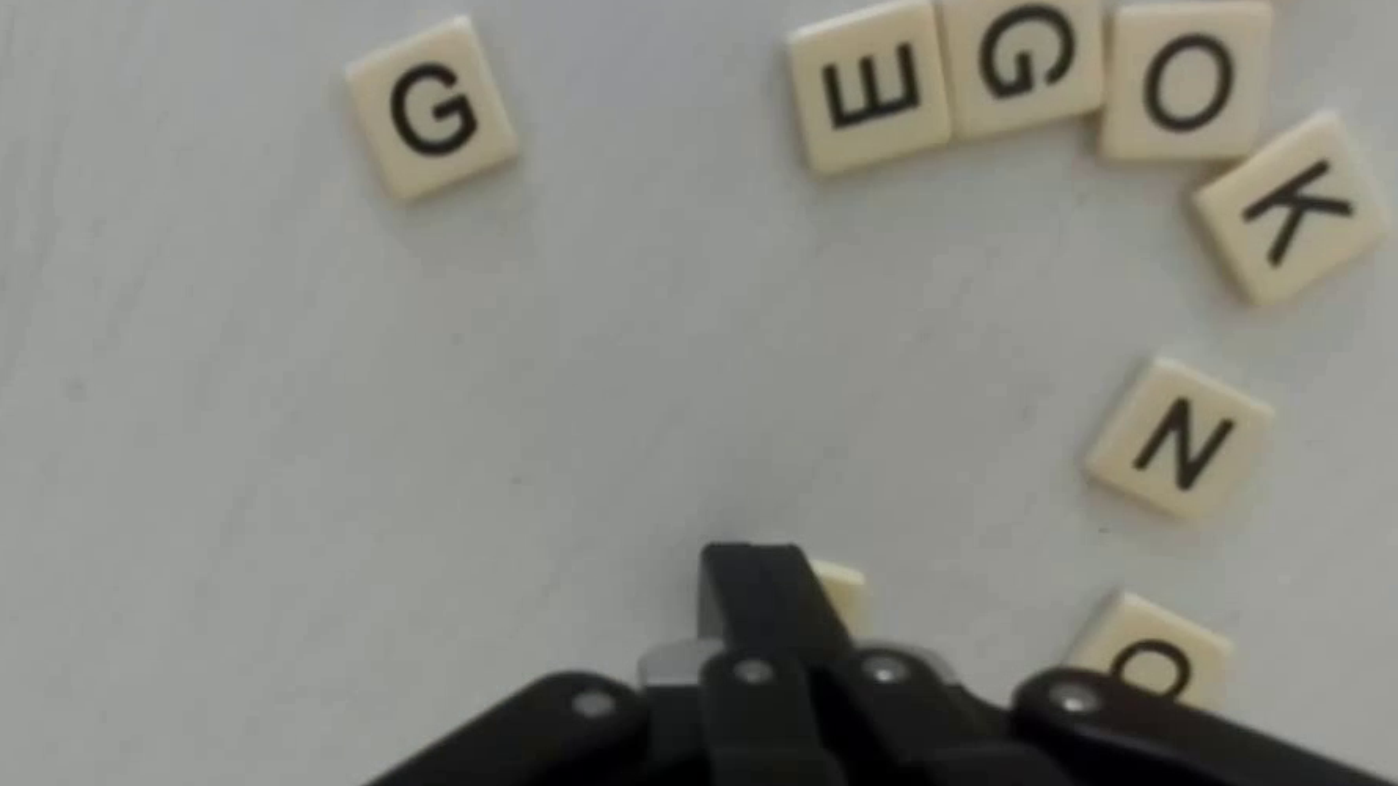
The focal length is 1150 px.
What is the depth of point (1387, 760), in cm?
17.8
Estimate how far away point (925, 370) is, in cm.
16.3
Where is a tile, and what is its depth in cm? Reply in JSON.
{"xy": [424, 91], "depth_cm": 15.3}
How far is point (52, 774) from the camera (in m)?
0.198
